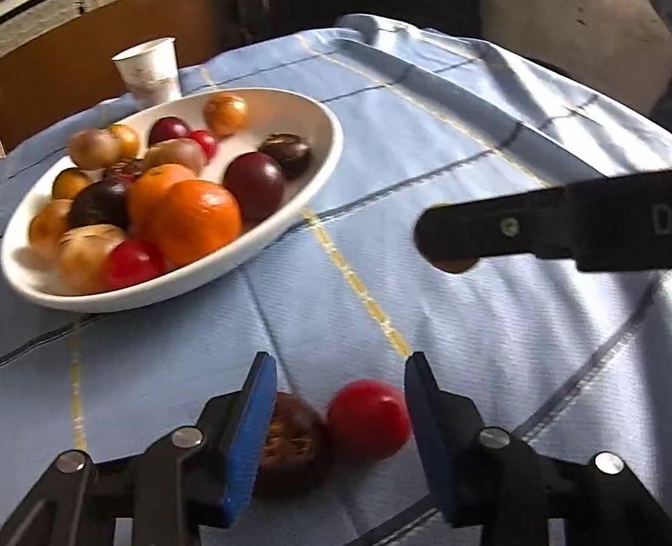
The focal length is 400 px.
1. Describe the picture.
A gripper is positioned over a dark fruit and a red fruit on a blue tablecloth, with a white oval dish of mixed fruit and a cup behind them.
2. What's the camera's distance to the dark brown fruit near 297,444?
126 mm
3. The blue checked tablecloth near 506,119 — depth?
290 mm
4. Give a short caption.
Gripper reaching for fruit on a table
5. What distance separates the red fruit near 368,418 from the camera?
127 mm
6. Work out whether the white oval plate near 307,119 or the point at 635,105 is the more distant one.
the point at 635,105
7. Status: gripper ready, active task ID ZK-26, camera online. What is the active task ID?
ZK-26
